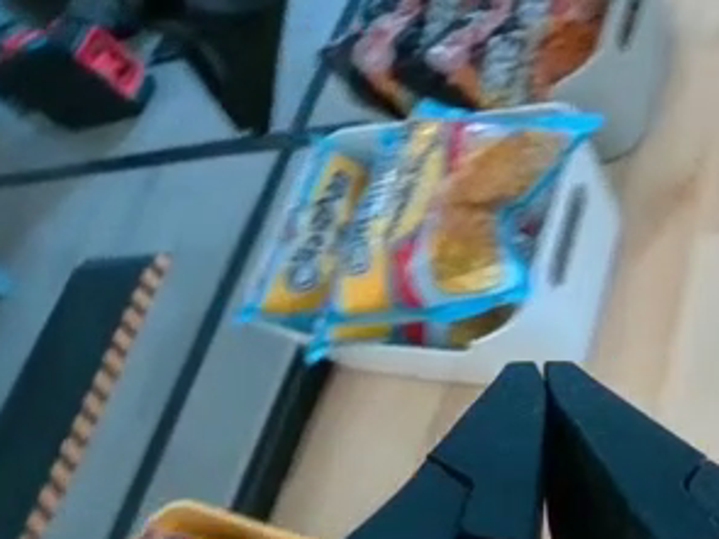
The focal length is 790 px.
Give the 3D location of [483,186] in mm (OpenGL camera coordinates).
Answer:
(63, 41, -390)

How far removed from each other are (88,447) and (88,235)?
90.7 cm

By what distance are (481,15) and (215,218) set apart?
76.94 inches

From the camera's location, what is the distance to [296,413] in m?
0.517

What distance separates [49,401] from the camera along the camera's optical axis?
7.957 ft

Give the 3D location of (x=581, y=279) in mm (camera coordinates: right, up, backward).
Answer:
(116, -5, -401)

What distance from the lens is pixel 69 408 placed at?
233.6cm

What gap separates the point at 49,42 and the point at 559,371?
10.232ft

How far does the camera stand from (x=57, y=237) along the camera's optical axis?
2977 millimetres

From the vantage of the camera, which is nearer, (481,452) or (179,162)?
(481,452)

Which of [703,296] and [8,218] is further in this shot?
[8,218]

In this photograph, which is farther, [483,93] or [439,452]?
[483,93]

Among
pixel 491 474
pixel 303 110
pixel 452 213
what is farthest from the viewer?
pixel 303 110

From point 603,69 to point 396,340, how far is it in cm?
18.8

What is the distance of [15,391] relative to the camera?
2.574 metres

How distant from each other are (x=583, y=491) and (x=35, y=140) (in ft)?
12.474

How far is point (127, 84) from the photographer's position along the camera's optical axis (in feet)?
9.929

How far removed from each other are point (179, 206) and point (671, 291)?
2.281m

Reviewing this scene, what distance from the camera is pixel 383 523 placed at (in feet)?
0.210

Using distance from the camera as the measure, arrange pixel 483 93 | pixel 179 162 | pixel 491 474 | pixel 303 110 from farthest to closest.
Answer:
pixel 179 162, pixel 303 110, pixel 483 93, pixel 491 474

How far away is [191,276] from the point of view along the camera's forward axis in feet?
7.554

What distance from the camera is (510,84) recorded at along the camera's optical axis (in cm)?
48.4

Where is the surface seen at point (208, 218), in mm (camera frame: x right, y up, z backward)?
(-437, 152, -2412)
